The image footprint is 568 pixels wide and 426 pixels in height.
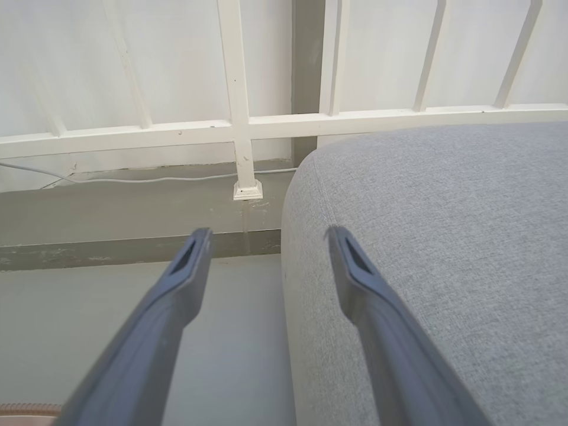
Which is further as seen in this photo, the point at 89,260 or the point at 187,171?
the point at 187,171

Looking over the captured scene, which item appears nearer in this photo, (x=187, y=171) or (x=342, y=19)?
(x=342, y=19)

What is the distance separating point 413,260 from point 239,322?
40.2 centimetres

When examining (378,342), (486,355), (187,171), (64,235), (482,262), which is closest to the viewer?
(378,342)

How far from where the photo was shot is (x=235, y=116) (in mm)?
595

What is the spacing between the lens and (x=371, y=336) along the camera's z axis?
0.246ft

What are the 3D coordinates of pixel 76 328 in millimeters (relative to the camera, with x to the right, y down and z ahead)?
(-389, 217, 509)

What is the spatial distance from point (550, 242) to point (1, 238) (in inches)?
35.63

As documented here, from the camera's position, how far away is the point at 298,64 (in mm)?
726

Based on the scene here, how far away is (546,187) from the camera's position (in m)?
0.229

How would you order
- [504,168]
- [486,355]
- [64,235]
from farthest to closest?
[64,235]
[504,168]
[486,355]

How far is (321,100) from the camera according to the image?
31.27 inches

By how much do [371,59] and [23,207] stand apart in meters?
0.982

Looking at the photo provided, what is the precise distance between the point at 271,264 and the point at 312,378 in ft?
1.405

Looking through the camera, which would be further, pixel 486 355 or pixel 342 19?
pixel 342 19

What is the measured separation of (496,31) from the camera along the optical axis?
2.238ft

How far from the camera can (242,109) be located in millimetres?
591

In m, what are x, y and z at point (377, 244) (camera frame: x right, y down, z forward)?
(0.069, 0.023, 0.220)

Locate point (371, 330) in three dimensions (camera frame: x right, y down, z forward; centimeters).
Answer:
(2.2, 2.9, 7.4)

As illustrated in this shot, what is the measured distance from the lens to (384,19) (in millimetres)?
709

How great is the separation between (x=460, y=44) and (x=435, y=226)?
27.68 inches

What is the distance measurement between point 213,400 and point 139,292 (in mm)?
267

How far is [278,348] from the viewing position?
0.490 m
